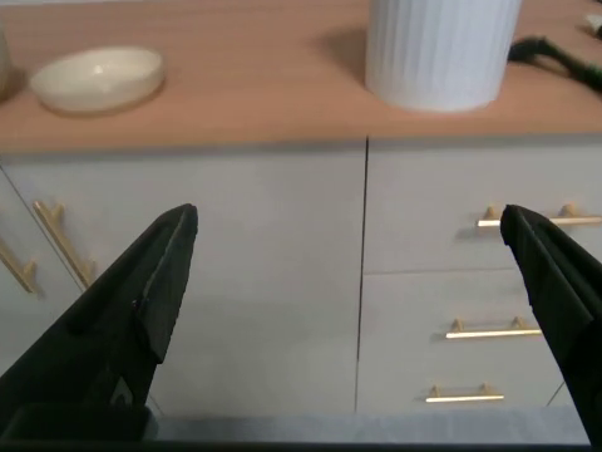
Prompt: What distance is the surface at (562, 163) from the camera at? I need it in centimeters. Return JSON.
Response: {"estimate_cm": 41.5}

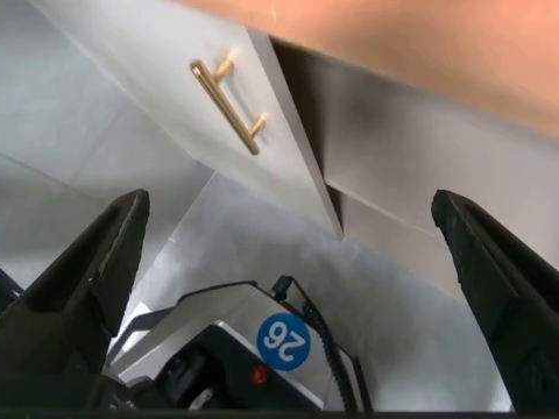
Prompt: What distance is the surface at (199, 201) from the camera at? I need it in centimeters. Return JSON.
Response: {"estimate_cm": 106.5}

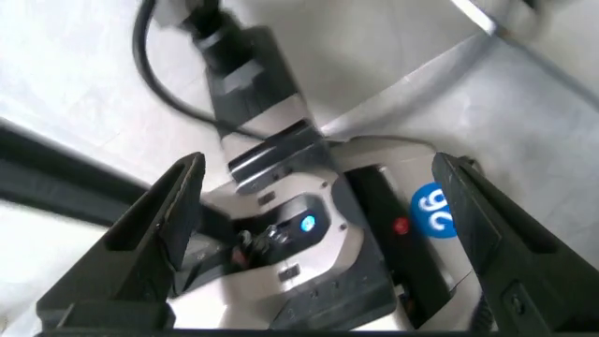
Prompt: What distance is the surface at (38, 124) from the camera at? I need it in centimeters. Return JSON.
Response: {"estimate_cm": 64.4}

